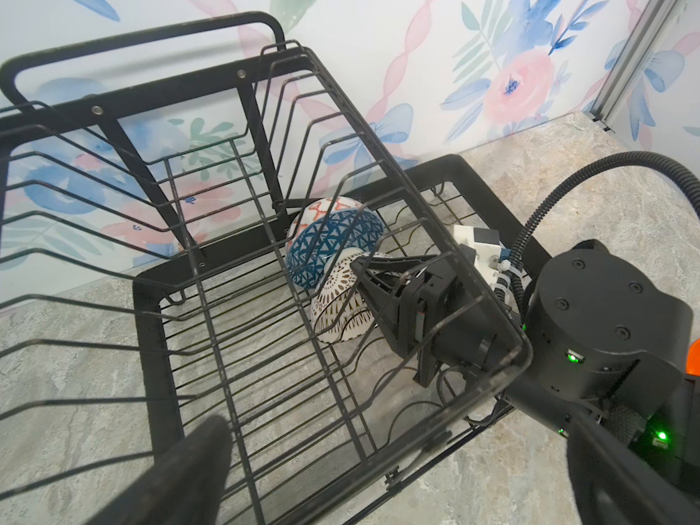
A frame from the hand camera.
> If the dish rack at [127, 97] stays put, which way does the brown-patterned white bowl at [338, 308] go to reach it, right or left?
left
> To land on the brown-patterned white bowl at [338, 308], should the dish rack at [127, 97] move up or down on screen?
down
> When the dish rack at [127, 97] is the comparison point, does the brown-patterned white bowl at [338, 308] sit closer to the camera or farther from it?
farther
